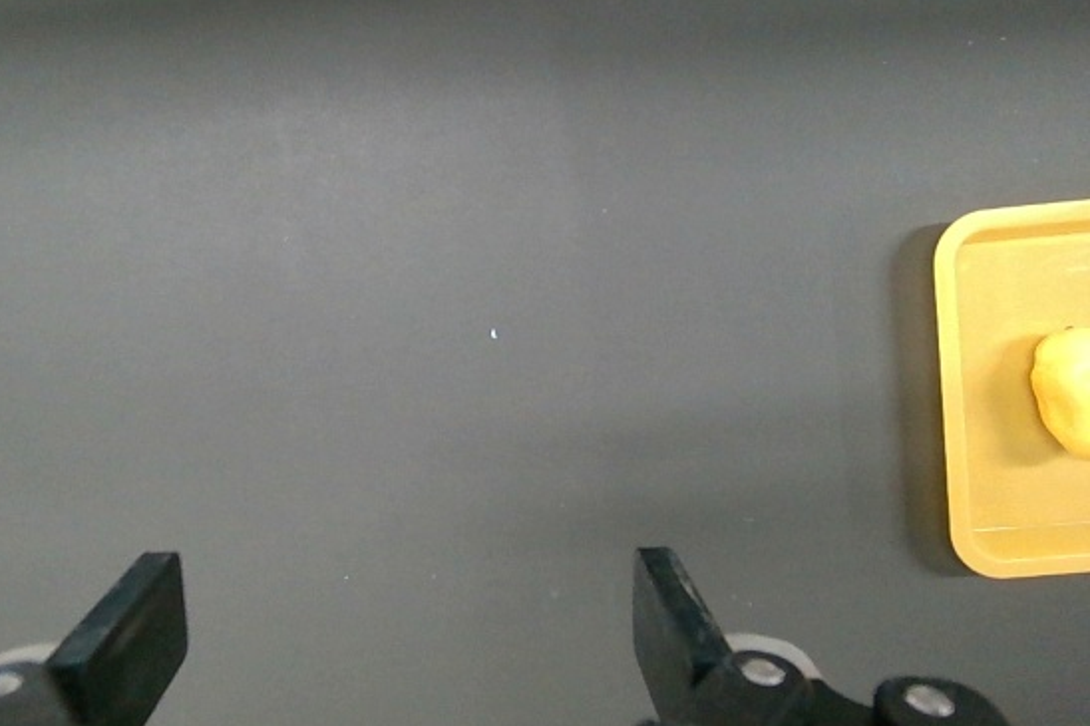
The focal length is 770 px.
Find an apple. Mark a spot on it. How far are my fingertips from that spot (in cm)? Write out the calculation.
Where the fingertips would meet: pixel (411, 600), depth ≈ 16.4 cm
Apple: pixel (1061, 359), depth ≈ 52.7 cm
Forward = object depth - fingertip depth = 52.7 - 16.4 = 36.3 cm
Right of the fingertips ≈ 42.5 cm
Down from the fingertips ≈ -2.8 cm
Straight-line distance = sqrt(forward^2 + right^2 + down^2) = sqrt(36.3^2 + 42.5^2 + (-2.8)^2) = 56.0 cm
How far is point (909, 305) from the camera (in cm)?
56.6
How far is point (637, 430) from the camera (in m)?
0.58
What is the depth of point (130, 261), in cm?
58.7
